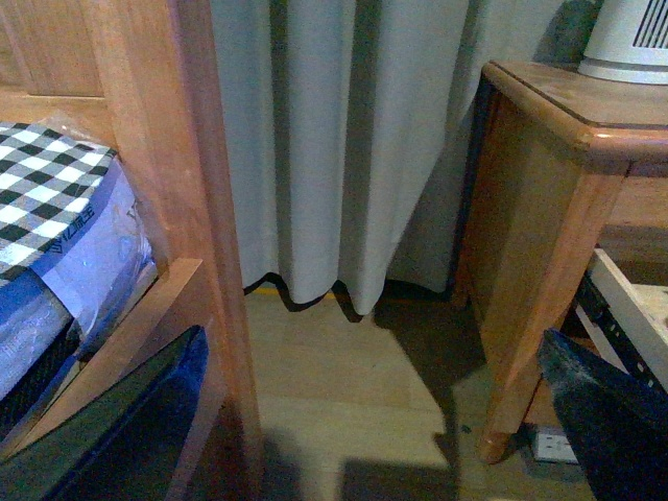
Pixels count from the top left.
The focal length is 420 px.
pixel <598, 285> depth from viewpoint ... 39.6 cm
pixel <356, 223> depth value ... 84.9 cm
far object pixel <412, 374> vs pixel <484, 331> ... pixel <412, 374>
depth to pixel <335, 77> ... 67.2 cm
camera-to-pixel <241, 375> distance ... 45.3 cm
pixel <241, 375> → pixel <15, 408> length ... 25.4 cm
viewer distance to pixel <15, 408> ... 21.3 cm
